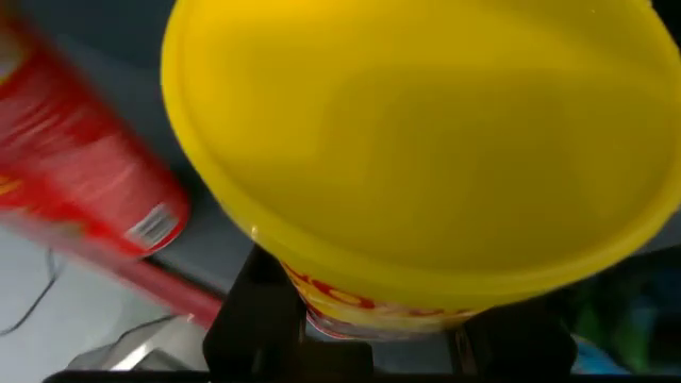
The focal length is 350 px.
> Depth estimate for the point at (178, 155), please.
29.2 centimetres
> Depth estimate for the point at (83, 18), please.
35.6 centimetres
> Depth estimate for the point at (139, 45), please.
34.4 centimetres
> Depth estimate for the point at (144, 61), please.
33.7 centimetres
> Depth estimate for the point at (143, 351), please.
83.0 centimetres
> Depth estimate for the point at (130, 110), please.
31.6 centimetres
